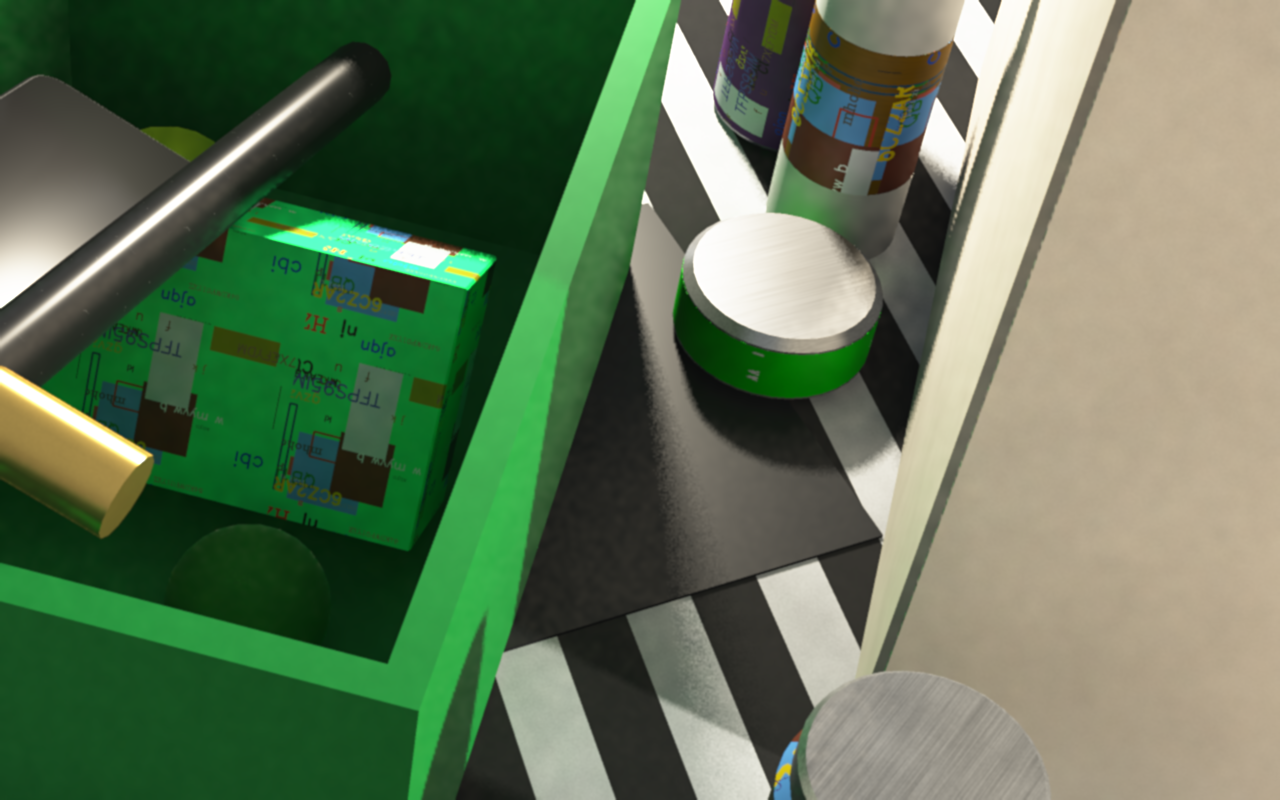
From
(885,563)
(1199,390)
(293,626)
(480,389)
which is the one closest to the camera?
(1199,390)

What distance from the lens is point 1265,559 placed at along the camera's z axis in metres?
0.663

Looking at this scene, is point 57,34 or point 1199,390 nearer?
point 1199,390

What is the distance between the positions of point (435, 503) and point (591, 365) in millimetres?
96

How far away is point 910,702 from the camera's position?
24.57 inches

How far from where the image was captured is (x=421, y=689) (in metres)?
0.577

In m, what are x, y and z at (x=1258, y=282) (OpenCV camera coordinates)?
(0.167, -0.032, 0.595)

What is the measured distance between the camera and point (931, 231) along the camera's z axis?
1.009 metres

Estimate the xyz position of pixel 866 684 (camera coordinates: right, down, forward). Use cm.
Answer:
(6.4, 8.1, 62.6)

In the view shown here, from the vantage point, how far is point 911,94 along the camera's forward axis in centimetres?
92.1

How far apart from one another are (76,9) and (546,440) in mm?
309

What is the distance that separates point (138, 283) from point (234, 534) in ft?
0.356

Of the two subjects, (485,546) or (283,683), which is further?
(485,546)

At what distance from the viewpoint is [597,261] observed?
0.779 metres

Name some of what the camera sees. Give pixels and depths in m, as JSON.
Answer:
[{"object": "ball", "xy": [254, 582], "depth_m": 0.737}]

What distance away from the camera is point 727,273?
91.3 centimetres

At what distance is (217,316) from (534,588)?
15.7 cm

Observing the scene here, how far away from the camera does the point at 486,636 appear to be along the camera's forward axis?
717 millimetres
